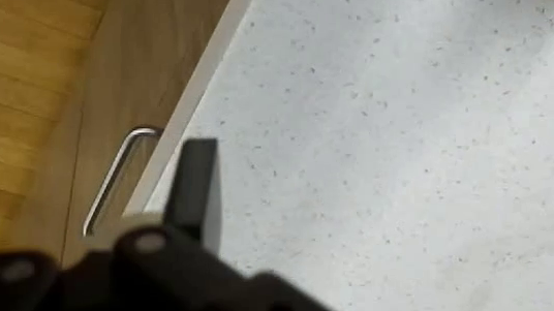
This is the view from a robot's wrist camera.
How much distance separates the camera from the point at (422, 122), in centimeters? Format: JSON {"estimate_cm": 39.5}
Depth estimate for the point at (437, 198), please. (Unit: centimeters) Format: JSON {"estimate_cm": 42.5}
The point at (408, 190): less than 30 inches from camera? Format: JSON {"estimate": true}
